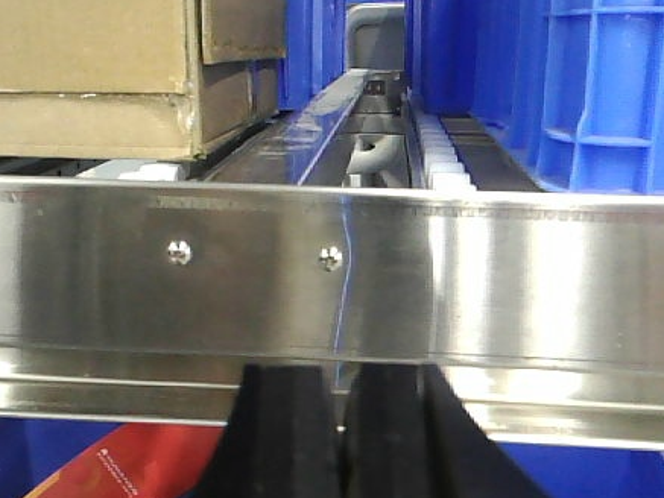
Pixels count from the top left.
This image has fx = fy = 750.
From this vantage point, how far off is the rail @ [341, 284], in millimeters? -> Close to 293 mm.
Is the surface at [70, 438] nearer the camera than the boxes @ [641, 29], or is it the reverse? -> It looks like the boxes @ [641, 29] is nearer.
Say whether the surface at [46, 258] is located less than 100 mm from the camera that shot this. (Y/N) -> N
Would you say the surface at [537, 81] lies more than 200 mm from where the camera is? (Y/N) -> Y
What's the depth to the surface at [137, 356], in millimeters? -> Maybe 304 mm.
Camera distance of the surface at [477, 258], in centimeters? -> Estimated at 28.1 cm.
